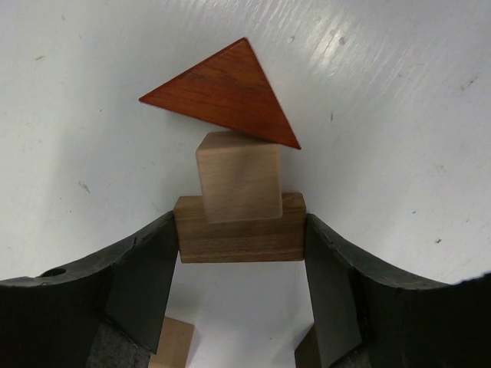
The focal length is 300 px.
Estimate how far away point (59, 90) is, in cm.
12.8
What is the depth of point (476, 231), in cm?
15.0
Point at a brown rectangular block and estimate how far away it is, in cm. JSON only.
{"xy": [239, 234], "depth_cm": 14.0}
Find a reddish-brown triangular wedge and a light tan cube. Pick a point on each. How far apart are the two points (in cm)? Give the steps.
Reddish-brown triangular wedge: pixel (222, 96), depth ~ 10.0 cm
Light tan cube: pixel (238, 175), depth ~ 11.0 cm
Offset across the image ~ 2.7 cm
Depth offset = 11.0 - 10.0 = 1.0 cm
Distance = sqrt(offset across the image**2 + depth offset**2) = sqrt(2.7**2 + 1.0**2) = 2.9 cm
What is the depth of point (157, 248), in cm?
11.5
